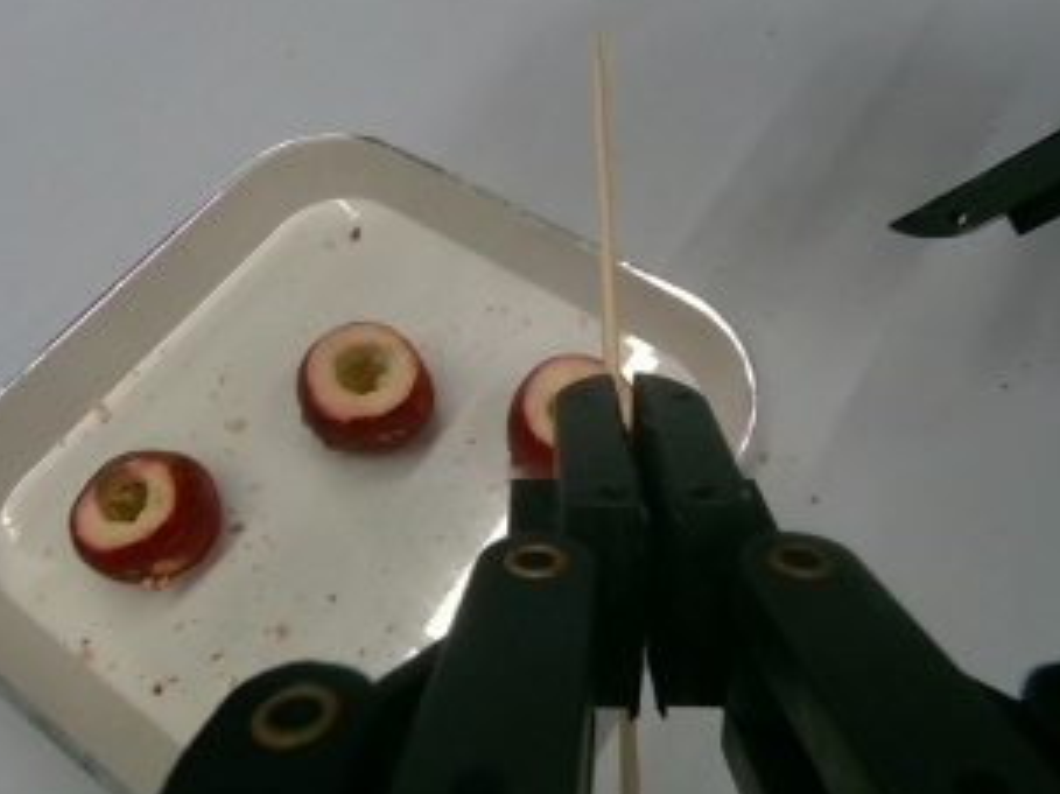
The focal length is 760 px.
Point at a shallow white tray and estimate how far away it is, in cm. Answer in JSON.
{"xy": [341, 232], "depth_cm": 21.3}
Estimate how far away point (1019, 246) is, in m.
0.21
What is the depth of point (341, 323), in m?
0.20
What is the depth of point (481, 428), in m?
0.18
